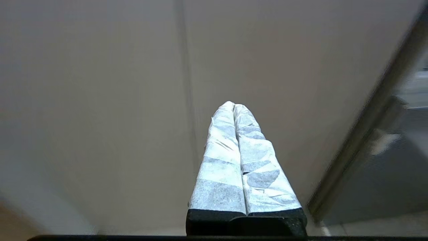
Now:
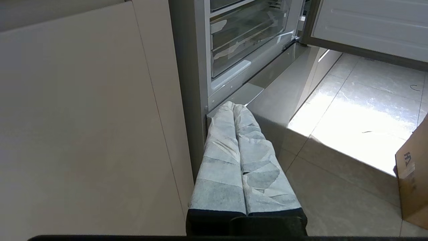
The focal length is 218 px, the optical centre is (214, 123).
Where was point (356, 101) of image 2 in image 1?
out of view
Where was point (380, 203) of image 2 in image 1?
out of view
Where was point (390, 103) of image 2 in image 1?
out of view
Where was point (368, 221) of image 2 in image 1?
out of view
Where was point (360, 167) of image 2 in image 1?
out of view
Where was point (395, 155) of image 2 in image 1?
out of view
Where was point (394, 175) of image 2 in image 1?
out of view
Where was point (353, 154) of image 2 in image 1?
out of view
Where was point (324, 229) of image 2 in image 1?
out of view
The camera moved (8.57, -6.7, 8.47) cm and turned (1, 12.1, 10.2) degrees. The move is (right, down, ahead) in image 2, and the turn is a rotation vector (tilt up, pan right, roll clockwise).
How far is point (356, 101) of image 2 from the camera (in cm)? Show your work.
In image 1: out of view, so can't triangulate
Estimated depth ≈ 163.9 cm
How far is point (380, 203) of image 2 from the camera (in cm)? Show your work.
In image 1: out of view, so can't triangulate
Estimated depth ≈ 107.6 cm
